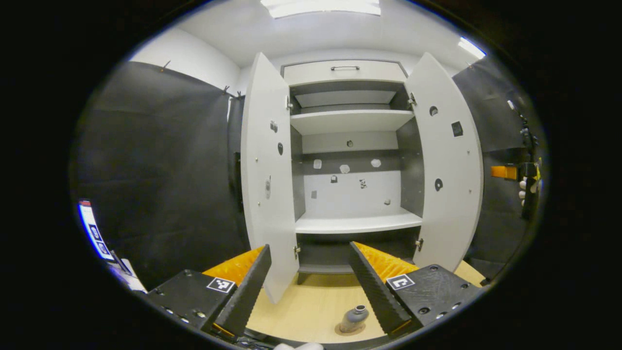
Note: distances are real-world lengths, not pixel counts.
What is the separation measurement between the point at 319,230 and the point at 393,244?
0.408 meters

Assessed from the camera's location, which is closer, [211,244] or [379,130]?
[379,130]

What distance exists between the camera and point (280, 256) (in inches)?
13.50

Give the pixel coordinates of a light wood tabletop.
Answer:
[311, 306]

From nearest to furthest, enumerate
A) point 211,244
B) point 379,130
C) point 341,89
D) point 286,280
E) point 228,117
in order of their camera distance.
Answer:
point 286,280, point 341,89, point 379,130, point 211,244, point 228,117

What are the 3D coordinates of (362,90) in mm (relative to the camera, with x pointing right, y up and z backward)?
(213, 403, -517)

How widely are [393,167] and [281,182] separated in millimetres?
542

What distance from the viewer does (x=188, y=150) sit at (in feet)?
2.222

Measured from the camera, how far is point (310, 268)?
0.481 metres

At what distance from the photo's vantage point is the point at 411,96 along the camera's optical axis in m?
0.387

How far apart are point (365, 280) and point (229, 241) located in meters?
1.105

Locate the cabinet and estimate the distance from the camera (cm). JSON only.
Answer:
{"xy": [357, 146], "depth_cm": 68.2}

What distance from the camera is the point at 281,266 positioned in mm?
336

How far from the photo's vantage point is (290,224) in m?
0.441

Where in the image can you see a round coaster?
[360,329]

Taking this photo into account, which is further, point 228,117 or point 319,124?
point 228,117

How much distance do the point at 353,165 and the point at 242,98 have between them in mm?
1008

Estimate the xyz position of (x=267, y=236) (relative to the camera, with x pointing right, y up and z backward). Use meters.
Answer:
(-0.090, -0.139, -0.294)

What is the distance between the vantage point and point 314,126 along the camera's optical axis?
61.1 centimetres

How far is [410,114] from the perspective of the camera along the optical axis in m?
0.429
